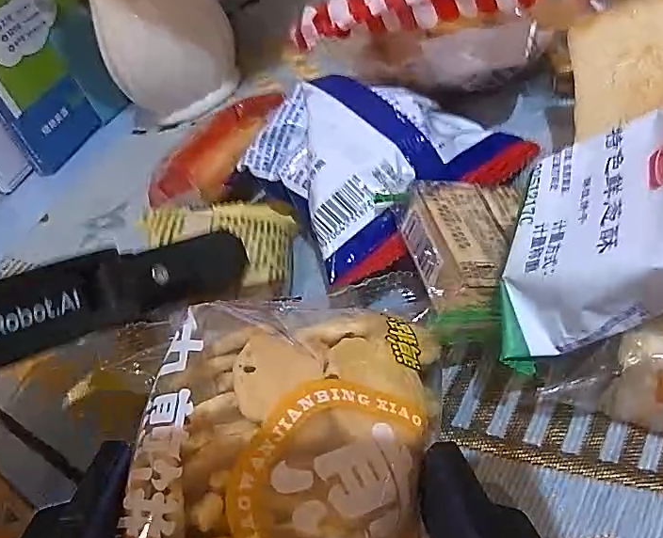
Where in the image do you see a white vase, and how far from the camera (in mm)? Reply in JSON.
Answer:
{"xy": [153, 32], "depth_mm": 342}

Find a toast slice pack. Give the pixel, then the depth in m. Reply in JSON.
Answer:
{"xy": [642, 51], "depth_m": 0.146}

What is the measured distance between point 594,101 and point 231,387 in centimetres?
13.2

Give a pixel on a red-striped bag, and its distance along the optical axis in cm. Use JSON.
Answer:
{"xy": [425, 0], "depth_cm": 17.4}

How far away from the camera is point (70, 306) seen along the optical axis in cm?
10.6

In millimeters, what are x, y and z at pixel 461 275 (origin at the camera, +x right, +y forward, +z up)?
(34, 150, -1)

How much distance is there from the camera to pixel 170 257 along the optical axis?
128 millimetres

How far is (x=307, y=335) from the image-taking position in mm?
116

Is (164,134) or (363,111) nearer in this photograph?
(363,111)

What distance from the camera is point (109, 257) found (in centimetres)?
11.3

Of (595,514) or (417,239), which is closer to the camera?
(595,514)

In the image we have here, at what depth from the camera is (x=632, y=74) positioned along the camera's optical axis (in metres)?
0.147

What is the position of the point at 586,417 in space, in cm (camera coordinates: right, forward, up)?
(6.6, 13.5, -3.7)

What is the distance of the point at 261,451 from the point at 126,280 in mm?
48

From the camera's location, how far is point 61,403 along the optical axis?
21.2 cm

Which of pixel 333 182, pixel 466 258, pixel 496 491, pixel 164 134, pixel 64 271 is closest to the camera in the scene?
pixel 64 271

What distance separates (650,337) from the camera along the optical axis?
0.372ft

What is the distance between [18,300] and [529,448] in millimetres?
123

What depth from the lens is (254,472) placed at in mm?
91

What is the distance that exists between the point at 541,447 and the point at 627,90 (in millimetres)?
102
